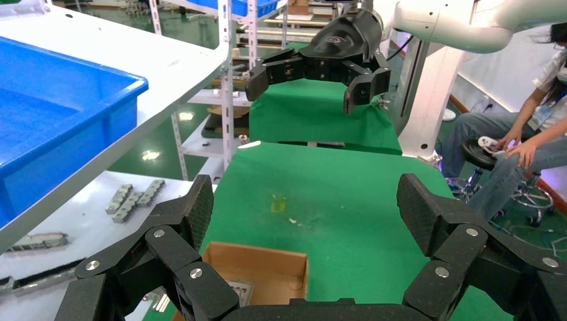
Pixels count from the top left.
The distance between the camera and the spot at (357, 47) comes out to 1.1 ft.
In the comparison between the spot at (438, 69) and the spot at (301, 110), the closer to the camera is the spot at (301, 110).
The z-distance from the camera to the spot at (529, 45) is 7.7 ft.
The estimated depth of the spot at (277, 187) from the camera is 2.4 ft.
